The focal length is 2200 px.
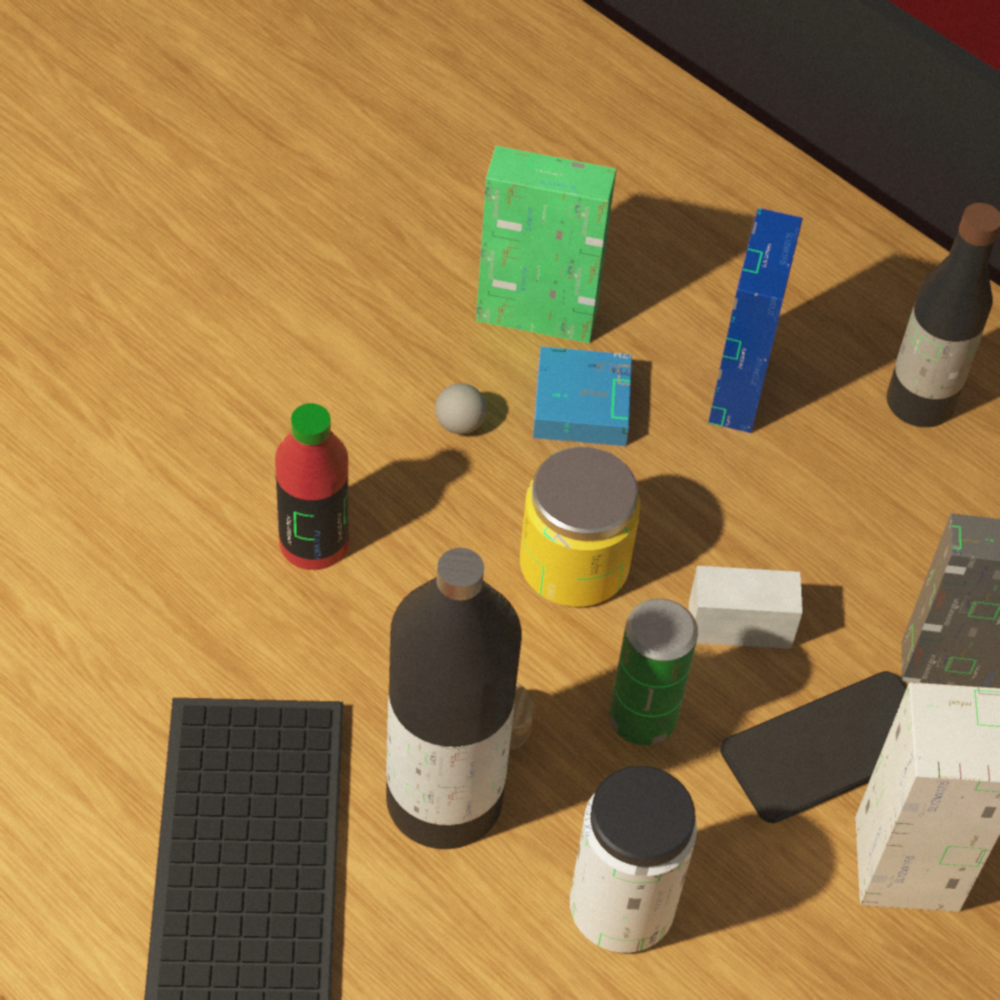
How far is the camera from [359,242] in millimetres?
1973

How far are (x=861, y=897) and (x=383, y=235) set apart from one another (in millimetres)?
740

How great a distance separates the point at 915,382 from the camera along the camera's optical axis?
1845 mm

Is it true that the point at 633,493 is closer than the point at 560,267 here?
Yes

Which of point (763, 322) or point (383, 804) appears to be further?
point (763, 322)

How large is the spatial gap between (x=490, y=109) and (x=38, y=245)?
44.3cm

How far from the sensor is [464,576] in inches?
55.09

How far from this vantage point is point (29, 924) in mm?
1579

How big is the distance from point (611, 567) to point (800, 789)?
8.82 inches

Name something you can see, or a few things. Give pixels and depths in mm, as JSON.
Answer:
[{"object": "ball", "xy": [460, 408], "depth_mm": 1822}]

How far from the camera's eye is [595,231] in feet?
5.919

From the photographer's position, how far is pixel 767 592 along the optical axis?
1.715 metres

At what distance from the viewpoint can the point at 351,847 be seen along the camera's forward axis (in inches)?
64.08

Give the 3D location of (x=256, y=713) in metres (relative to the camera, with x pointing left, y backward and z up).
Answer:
(0.185, -1.673, -0.162)

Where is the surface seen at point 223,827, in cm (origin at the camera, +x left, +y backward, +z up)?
(20.3, -161.6, -24.0)

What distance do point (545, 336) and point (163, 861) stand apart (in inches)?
23.26

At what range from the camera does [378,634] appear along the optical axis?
1.736 meters

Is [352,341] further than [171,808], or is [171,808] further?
[352,341]
